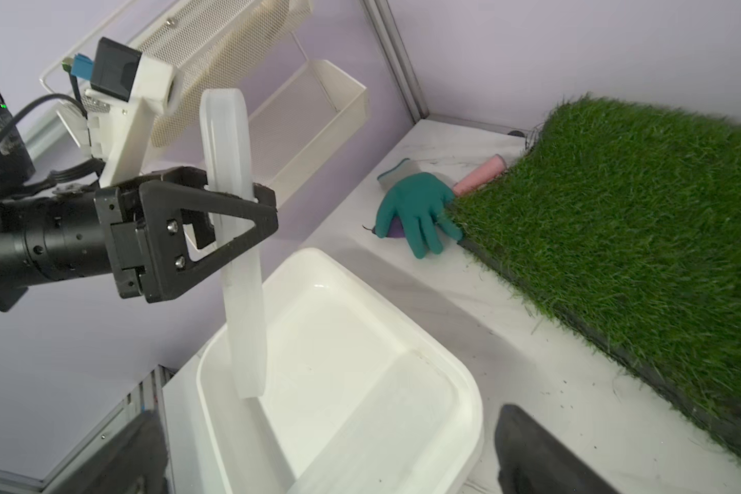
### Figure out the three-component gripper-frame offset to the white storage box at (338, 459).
right: 14 millimetres; down: 284 millimetres; forward: 166 millimetres

